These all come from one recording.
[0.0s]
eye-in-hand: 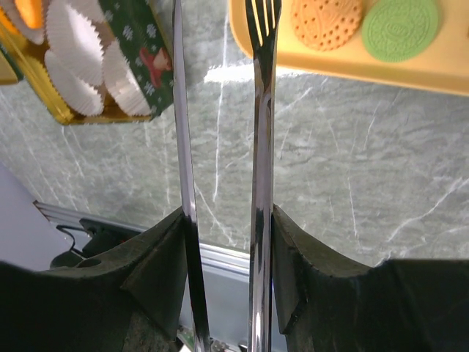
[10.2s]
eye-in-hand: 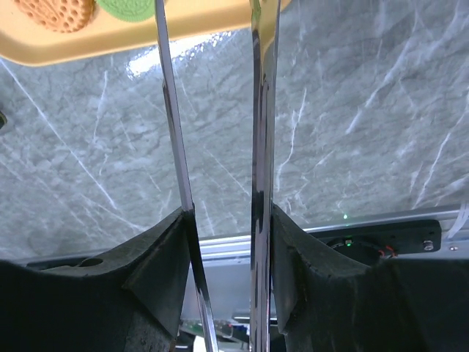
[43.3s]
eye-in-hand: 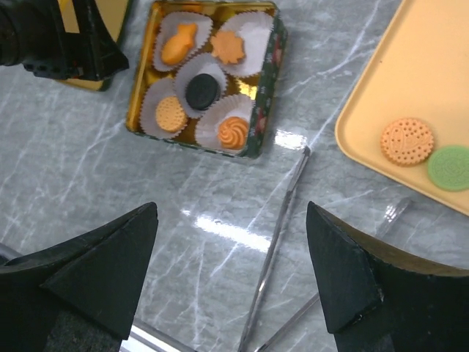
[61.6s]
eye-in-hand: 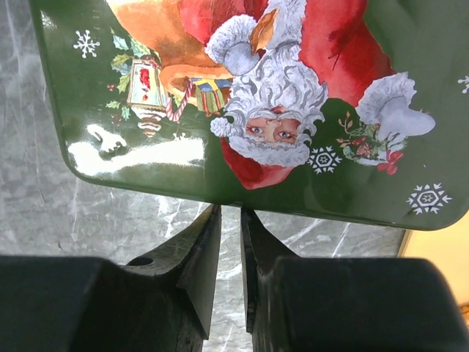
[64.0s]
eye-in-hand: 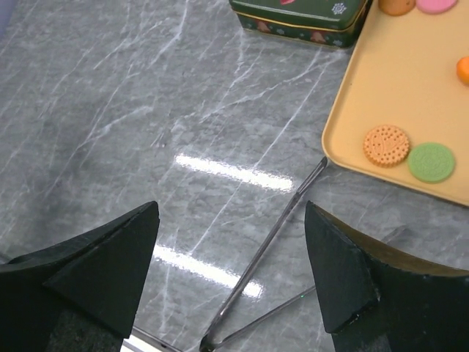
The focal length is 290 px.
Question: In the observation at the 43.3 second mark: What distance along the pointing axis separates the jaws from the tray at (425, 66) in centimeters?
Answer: 19.4

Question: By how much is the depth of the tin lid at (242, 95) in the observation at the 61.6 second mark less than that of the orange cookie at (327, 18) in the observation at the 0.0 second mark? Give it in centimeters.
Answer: 9.5

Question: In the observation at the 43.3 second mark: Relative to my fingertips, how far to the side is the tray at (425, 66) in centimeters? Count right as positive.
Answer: +19.5

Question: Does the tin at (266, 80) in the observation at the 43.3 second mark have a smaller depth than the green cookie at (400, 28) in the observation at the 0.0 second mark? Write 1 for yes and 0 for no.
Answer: 0

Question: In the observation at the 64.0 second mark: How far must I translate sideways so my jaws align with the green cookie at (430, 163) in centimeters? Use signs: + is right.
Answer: +21.1

